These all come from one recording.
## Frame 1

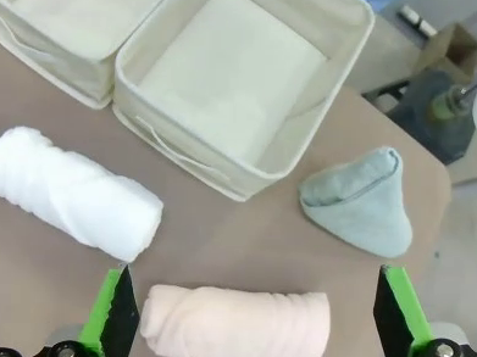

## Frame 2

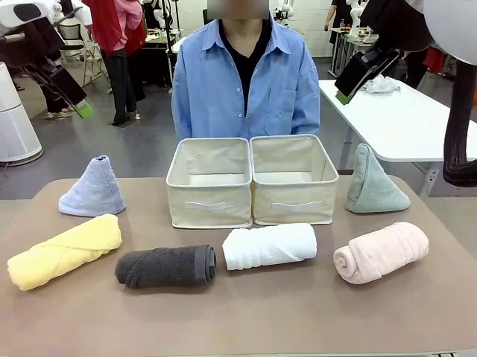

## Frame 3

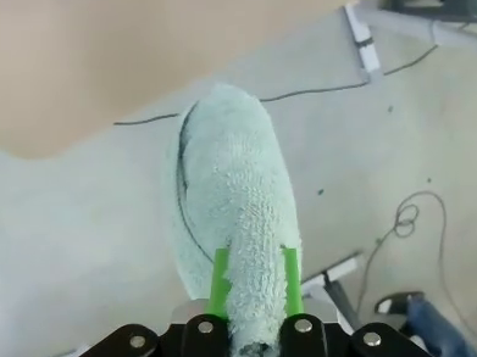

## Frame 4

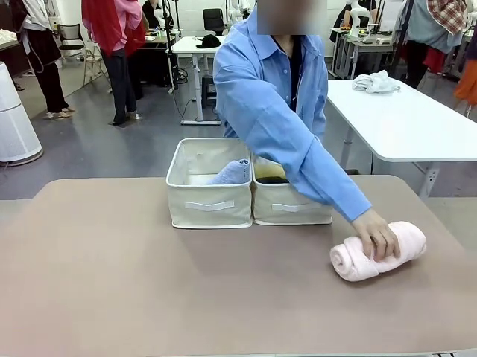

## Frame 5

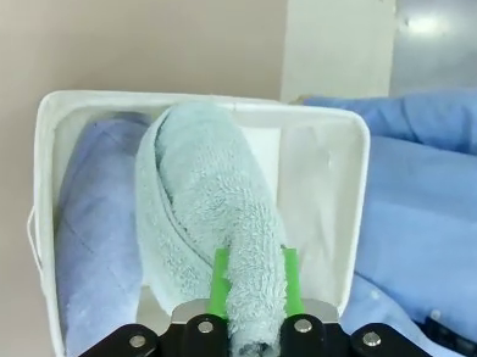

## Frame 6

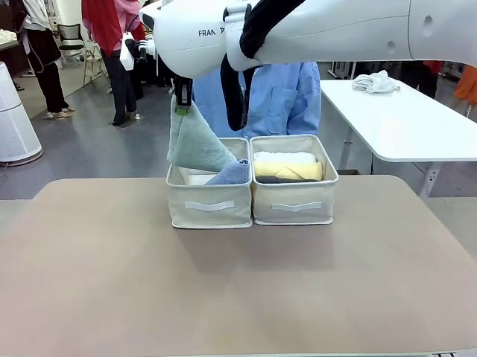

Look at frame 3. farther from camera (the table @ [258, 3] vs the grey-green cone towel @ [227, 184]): table
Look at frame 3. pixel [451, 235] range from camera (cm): 199.9
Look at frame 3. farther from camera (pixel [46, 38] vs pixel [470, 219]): pixel [470, 219]
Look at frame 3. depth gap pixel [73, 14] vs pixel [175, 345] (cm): 28.2
